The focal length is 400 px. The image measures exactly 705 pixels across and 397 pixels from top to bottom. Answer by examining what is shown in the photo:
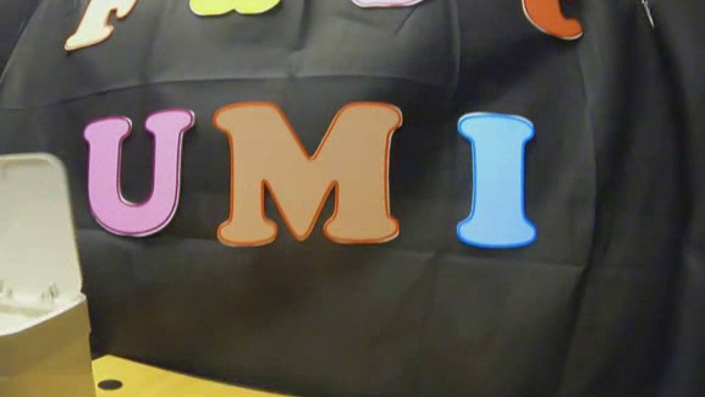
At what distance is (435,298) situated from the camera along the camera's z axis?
26.87 inches

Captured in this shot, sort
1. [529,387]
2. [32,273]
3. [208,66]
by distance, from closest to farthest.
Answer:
[32,273], [529,387], [208,66]

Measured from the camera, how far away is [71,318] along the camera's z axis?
11.15 inches

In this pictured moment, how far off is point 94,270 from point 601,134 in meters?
1.117

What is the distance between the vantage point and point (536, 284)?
0.672 m

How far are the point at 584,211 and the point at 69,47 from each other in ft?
4.156

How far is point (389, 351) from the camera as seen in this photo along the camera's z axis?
0.674m

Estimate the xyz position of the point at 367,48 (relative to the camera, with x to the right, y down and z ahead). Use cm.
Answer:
(3.6, -34.7, 76.6)

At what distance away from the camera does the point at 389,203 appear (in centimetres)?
71.5

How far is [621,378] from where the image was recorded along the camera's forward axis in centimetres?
63.1

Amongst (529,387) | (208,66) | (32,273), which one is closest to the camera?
(32,273)

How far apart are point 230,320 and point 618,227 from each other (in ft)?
2.611

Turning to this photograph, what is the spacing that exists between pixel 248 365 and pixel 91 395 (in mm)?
423

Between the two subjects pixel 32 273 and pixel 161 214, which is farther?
pixel 161 214

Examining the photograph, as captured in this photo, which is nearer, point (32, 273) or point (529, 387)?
point (32, 273)

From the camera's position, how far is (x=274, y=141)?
73.7cm

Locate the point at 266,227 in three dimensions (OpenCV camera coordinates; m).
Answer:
(-0.154, 0.057, 0.721)

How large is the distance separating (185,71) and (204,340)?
646 millimetres

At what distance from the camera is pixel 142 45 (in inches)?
31.90

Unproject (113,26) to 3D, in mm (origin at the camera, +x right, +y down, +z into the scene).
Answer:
(-574, -549, 822)

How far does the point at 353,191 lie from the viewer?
2.343ft

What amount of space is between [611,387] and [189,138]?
3.434ft

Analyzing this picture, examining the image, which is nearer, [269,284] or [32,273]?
[32,273]
